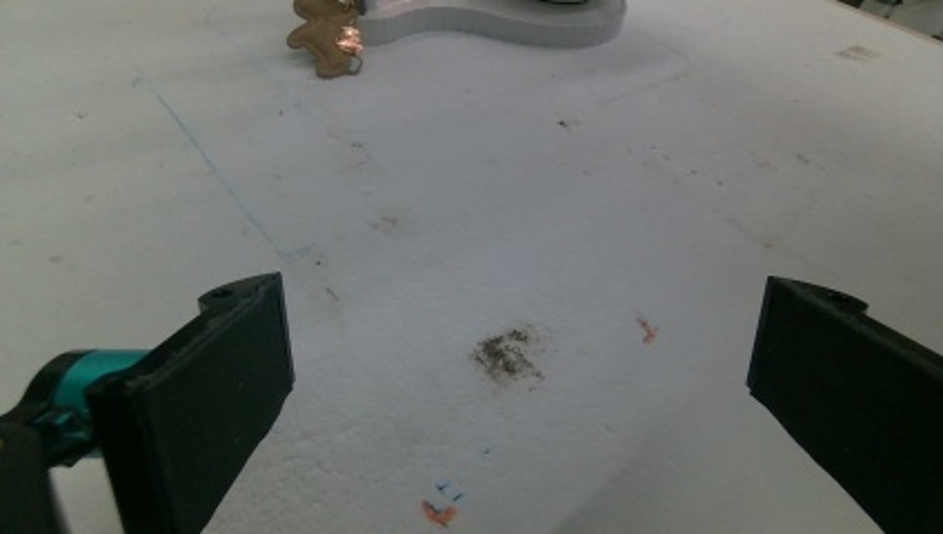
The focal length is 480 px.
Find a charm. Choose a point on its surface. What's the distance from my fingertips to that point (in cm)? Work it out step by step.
Where the fingertips would meet: pixel (515, 294), depth ~ 11.2 cm
Charm: pixel (325, 34), depth ~ 26.8 cm
Forward = object depth - fingertip depth = 26.8 - 11.2 = 15.6 cm
Right of the fingertips ~ -9.1 cm
Down from the fingertips ~ -13.6 cm
Total distance = sqrt(forward**2 + right**2 + down**2) = sqrt(15.6**2 + (-9.1)**2 + (-13.6)**2) = 22.6 cm
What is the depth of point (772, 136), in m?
0.297
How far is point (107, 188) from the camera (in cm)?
18.6
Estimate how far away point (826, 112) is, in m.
0.335
